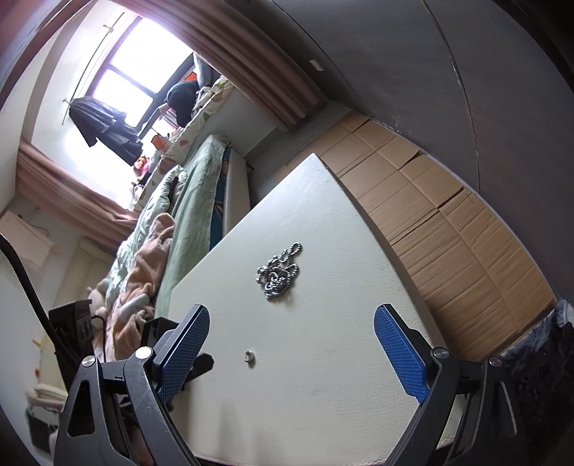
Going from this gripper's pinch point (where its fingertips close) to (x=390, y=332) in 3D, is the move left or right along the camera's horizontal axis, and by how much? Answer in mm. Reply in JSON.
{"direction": "right", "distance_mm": 45}

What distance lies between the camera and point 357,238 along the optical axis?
0.190m

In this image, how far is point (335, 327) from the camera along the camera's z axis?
16.7 cm

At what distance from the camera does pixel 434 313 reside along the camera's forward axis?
453 mm

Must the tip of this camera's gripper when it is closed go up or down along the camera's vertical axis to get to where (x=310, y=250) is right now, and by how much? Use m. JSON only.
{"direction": "up", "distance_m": 0.033}

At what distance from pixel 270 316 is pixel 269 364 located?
51 mm

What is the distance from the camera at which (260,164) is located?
1.636 meters

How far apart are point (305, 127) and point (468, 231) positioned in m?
1.342

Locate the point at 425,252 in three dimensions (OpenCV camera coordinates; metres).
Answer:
(0.381, 0.016, 0.542)

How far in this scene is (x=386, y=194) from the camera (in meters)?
0.728

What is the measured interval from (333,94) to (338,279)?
59.70 inches

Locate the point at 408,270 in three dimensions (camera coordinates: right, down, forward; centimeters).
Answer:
(33.0, 6.7, 55.7)

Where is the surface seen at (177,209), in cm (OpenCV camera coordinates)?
(-50.1, -16.4, 87.9)

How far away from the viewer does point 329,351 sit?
0.160 meters

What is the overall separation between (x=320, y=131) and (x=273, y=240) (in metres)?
1.257

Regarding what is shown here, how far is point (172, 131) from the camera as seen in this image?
80.07 inches

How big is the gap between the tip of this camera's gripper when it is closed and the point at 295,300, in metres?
0.084

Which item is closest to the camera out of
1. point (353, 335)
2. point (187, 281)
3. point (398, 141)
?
point (353, 335)

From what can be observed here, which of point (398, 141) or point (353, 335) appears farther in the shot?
point (398, 141)

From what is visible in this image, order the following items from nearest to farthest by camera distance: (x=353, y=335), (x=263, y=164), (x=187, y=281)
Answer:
(x=353, y=335) → (x=187, y=281) → (x=263, y=164)

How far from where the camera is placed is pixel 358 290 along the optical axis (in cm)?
16.7

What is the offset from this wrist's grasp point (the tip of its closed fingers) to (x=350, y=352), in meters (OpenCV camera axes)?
(0.043, 0.042, 0.018)

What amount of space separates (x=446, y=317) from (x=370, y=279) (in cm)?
44.0

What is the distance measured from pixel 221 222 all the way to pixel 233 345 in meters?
0.708

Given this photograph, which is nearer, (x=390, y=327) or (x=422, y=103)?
(x=390, y=327)

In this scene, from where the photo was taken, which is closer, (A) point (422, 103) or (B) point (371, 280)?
(B) point (371, 280)

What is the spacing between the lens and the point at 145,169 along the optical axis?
2.120 metres
